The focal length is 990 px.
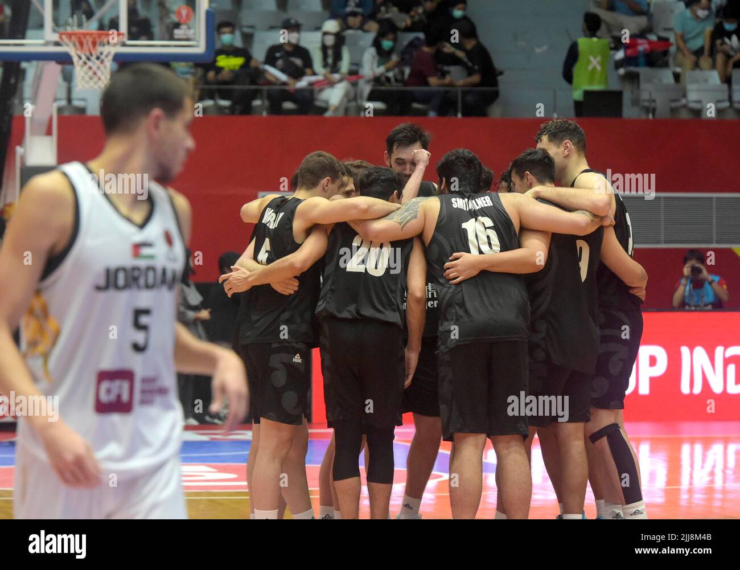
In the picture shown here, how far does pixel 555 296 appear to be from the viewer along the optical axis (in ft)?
19.0

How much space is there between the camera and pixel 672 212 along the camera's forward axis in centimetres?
1661

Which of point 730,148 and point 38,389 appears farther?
point 730,148

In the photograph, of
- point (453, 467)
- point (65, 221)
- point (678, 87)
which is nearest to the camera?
point (65, 221)

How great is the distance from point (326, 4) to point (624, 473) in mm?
13740

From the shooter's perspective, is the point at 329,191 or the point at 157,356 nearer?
the point at 157,356

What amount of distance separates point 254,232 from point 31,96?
8.46 m

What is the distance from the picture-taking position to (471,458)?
17.5ft

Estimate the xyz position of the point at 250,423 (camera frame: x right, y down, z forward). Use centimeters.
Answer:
(-145, 167, 1193)

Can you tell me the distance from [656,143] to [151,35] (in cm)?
865

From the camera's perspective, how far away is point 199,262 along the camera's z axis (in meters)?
15.2

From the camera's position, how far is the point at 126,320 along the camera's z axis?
2.69 meters

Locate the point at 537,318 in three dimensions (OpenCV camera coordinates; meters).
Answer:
(0.99, 0.19, 5.80)

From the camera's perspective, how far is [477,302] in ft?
17.8

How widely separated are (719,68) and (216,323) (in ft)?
32.7

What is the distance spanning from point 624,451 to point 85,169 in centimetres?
413

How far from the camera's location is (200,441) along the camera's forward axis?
1047 cm

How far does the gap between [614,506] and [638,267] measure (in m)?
1.47

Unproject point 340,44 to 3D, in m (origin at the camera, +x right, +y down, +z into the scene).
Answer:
(-0.48, -3.94, 16.16)

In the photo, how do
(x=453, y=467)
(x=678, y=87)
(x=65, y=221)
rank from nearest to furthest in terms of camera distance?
1. (x=65, y=221)
2. (x=453, y=467)
3. (x=678, y=87)

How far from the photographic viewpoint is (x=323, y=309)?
5523 millimetres

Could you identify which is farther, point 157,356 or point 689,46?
point 689,46

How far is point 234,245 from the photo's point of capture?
605 inches
